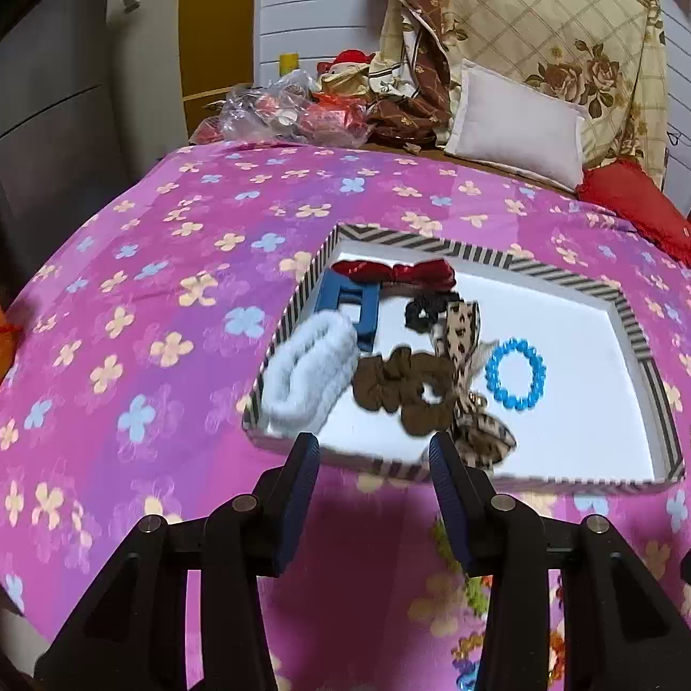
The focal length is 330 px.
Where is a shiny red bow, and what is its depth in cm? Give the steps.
Position in the image: (432, 274)
Edge pixels: (345, 275), (454, 274)
Apparent span = sqrt((454 - 345)^2 + (275 - 274)^2) = 109 px
Real span: about 9.0 cm
Depth = focal length * real span / apparent span = 330 * 9.0 / 109 = 27.2 cm
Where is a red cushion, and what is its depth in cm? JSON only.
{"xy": [621, 188], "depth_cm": 57.4}
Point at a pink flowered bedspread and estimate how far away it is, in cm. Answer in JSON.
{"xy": [149, 320], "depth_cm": 26.2}
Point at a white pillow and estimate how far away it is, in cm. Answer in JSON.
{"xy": [506, 125], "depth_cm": 66.3}
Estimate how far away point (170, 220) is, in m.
0.382
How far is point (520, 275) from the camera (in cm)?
31.1
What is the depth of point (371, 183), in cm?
46.8
